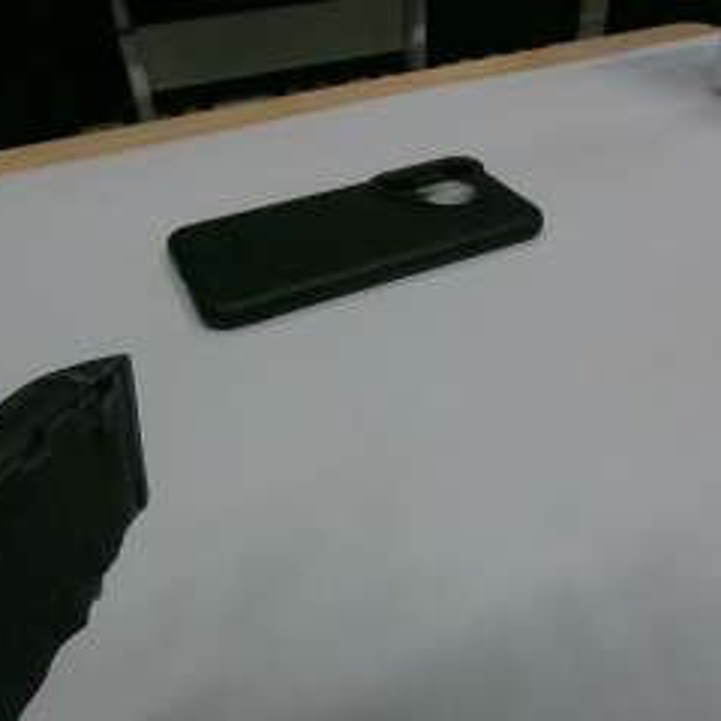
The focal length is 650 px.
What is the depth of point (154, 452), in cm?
21.1
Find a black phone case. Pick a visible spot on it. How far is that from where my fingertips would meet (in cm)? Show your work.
Where the fingertips would meet: at (455, 404), depth ≈ 11.4 cm
Black phone case: at (280, 256), depth ≈ 28.1 cm
Ahead = object depth − fingertip depth = 28.1 − 11.4 = 16.7 cm
Right of the fingertips ≈ -6.1 cm
Down from the fingertips ≈ -5.3 cm
Distance = √(ahead² + right² + down²) = √(16.7² + (-6.1)² + (-5.3)²) = 18.6 cm
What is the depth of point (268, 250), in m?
0.286
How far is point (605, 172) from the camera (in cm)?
36.1
